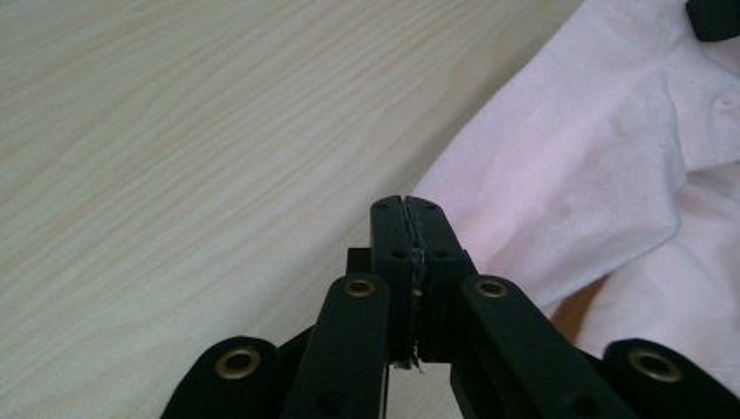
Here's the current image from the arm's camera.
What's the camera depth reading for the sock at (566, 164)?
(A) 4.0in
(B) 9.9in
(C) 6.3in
C
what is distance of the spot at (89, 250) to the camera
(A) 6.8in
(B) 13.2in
A
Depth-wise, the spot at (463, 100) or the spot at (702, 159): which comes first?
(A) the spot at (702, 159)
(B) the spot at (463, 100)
A
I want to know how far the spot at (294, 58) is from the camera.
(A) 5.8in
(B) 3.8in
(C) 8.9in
C
